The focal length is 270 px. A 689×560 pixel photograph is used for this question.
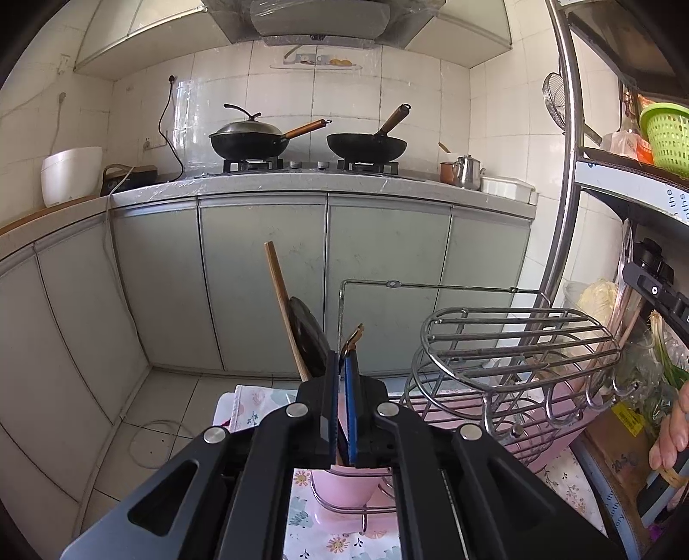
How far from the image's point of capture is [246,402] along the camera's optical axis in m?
0.315

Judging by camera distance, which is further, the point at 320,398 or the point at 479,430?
the point at 320,398

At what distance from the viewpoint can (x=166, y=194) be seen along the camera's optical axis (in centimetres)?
63.8

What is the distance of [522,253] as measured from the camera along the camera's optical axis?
0.854 m

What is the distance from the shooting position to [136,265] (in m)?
0.721

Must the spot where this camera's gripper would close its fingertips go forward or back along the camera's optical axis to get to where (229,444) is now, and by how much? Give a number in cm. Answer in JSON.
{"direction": "back", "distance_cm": 6.8}

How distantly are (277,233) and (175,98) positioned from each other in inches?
42.83

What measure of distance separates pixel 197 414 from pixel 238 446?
3.200ft

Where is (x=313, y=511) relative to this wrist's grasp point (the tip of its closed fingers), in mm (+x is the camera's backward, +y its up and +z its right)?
(-80, -199, -30)

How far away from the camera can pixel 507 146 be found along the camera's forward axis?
86.3cm

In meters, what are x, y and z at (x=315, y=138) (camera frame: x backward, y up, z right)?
(-1.114, 0.737, -0.129)

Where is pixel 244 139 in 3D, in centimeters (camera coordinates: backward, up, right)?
(-77.7, 53.9, -34.2)

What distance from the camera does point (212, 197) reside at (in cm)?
67.4

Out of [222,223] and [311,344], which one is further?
[222,223]

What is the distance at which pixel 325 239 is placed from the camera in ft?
2.530

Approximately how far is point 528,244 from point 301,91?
1.219 meters

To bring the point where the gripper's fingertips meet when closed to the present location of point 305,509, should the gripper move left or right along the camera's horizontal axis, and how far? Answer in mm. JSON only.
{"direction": "left", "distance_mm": 39}

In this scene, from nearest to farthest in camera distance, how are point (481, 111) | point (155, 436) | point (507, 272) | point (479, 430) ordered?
1. point (479, 430)
2. point (155, 436)
3. point (507, 272)
4. point (481, 111)

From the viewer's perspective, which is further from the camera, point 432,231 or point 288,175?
point 432,231

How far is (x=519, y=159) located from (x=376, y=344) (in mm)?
967

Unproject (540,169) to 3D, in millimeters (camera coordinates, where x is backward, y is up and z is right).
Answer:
(-707, 461, 745)

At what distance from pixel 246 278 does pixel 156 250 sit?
1.112 feet

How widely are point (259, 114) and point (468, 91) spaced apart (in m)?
1.119

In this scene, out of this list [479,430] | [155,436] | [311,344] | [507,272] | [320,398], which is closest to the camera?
[479,430]

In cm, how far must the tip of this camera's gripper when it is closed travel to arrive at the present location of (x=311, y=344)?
1.7

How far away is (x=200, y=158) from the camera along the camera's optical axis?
1.074 m

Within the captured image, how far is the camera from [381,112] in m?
1.078
